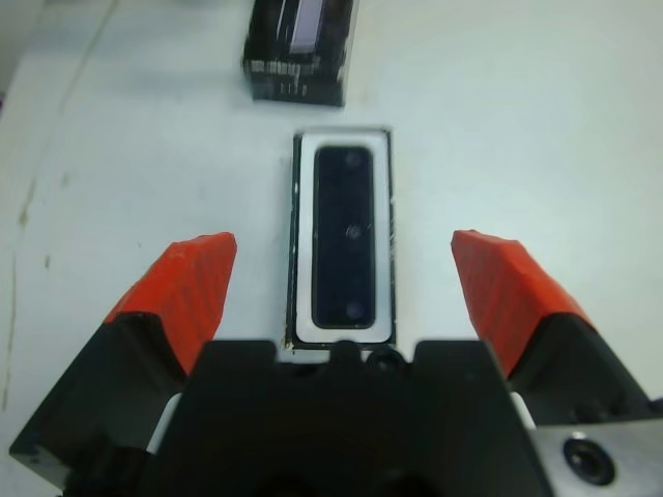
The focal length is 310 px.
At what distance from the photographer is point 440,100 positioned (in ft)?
0.590

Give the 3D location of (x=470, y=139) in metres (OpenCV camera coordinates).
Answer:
(0.073, -0.073, 0.175)

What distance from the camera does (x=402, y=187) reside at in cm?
17.0

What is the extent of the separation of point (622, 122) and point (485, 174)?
9.0cm

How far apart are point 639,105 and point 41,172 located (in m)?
0.354

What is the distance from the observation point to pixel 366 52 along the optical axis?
188mm

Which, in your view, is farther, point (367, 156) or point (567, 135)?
point (567, 135)

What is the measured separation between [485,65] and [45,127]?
26.8cm

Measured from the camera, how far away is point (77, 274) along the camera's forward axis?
6.44 inches

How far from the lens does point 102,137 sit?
18.0cm

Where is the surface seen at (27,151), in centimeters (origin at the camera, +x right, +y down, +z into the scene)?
(-18.8, -7.0, 17.9)

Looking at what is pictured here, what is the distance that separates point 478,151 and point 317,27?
0.108m

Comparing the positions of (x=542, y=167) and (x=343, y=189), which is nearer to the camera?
(x=343, y=189)

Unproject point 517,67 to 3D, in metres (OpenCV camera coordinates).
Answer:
(0.105, -0.120, 0.183)

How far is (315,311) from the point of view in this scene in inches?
5.40

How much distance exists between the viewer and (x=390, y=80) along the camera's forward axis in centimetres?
18.3

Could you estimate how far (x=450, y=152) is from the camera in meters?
0.173

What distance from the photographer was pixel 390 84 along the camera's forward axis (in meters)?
0.183

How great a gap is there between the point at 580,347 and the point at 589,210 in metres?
0.136

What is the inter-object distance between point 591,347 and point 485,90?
17.0 cm
